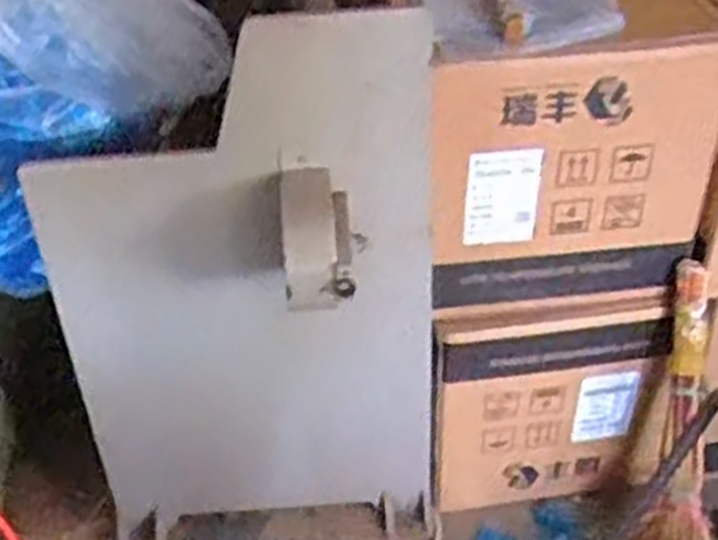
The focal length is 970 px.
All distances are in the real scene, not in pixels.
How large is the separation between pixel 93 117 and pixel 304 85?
1.303 feet

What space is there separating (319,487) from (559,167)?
0.734 meters

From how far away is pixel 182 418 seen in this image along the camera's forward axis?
1.629 m

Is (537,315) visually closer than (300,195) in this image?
No

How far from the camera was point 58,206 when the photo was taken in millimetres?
1364

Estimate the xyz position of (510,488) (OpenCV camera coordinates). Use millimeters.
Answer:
(272, 392, 1746)

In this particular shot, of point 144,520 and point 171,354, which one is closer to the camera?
point 171,354

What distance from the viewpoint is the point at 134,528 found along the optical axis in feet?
5.634

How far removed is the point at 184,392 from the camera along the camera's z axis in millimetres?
1600

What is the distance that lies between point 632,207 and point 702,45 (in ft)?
0.826

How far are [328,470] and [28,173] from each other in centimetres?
75.2

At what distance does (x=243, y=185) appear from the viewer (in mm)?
1314

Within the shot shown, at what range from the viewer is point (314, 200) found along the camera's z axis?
1.300 meters

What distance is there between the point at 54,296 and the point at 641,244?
2.992ft

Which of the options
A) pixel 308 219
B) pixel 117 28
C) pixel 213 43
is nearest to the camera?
pixel 308 219

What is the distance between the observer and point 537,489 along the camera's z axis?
5.808ft

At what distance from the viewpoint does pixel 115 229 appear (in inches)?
54.83

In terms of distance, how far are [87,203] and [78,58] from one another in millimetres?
232

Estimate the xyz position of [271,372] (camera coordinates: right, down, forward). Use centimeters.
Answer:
(-14.3, 16.8, 158.4)

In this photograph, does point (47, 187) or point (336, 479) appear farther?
point (336, 479)

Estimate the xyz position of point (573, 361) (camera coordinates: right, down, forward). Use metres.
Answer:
(0.352, 0.150, 1.598)

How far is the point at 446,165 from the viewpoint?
1.382 m

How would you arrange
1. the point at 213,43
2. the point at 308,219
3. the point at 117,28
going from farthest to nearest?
the point at 213,43, the point at 117,28, the point at 308,219
